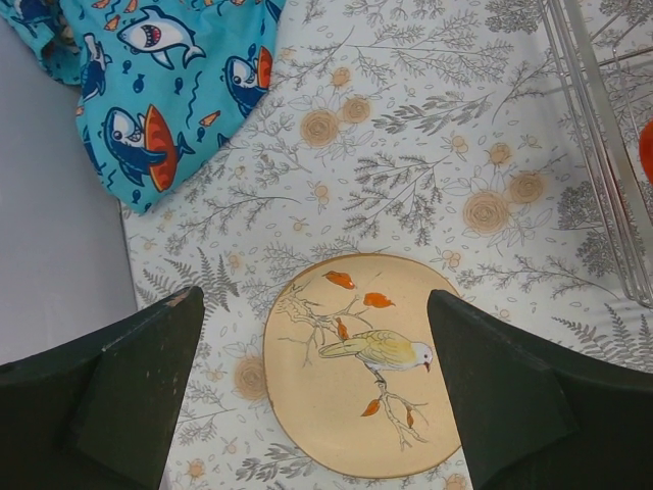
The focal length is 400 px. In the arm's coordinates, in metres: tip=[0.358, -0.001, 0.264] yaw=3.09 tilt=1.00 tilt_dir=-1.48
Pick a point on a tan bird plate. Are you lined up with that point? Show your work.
Tan bird plate: pixel (357, 390)
Going straight down, the gripper lands at: (373, 293)
Error right in the image: about -0.016 m
Error up in the image: about -0.091 m
Image right, in the arm's axes = (cos(yaw), sin(yaw)) = (cos(3.09), sin(3.09)) = (-0.999, 0.052)
Image up, in the arm's axes = (-sin(yaw), cos(yaw)) = (-0.052, -0.999)
Move = error right * image right + error up * image up = -0.016 * (-0.999, 0.052) + (-0.091) * (-0.052, -0.999) = (0.021, 0.090) m
Goal = tip + move = (0.358, -0.001) + (0.021, 0.090) = (0.379, 0.089) m
Length of the move = sqrt(0.021^2 + 0.090^2) = 0.092 m
Lined up (within 0.02 m)? 0.092 >= 0.02, so no
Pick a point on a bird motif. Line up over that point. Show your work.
Bird motif: pixel (382, 349)
Going straight down, the gripper lands at: (373, 293)
Error right in the image: about 0.007 m
Error up in the image: about -0.053 m
Image right, in the arm's axes = (cos(yaw), sin(yaw)) = (cos(3.09), sin(3.09)) = (-0.999, 0.052)
Image up, in the arm's axes = (-sin(yaw), cos(yaw)) = (-0.052, -0.999)
Move = error right * image right + error up * image up = 0.007 * (-0.999, 0.052) + (-0.053) * (-0.052, -0.999) = (-0.004, 0.053) m
Goal = tip + move = (0.358, -0.001) + (-0.004, 0.053) = (0.354, 0.052) m
Length of the move = sqrt((-0.004)^2 + 0.053^2) = 0.053 m
Lined up before moving (within 0.02 m)? 0.053 >= 0.02, so no
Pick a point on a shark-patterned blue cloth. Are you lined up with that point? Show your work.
Shark-patterned blue cloth: pixel (173, 71)
Going straight down, the gripper lands at: (373, 293)
Error right in the image: about -0.184 m
Error up in the image: about 0.211 m
Image right, in the arm's axes = (cos(yaw), sin(yaw)) = (cos(3.09), sin(3.09)) = (-0.999, 0.052)
Image up, in the arm's axes = (-sin(yaw), cos(yaw)) = (-0.052, -0.999)
Move = error right * image right + error up * image up = -0.184 * (-0.999, 0.052) + 0.211 * (-0.052, -0.999) = (0.173, -0.220) m
Goal = tip + move = (0.358, -0.001) + (0.173, -0.220) = (0.531, -0.221) m
Length of the move = sqrt(0.173^2 + (-0.220)^2) = 0.280 m
Lined up (within 0.02 m)? 0.280 >= 0.02, so no
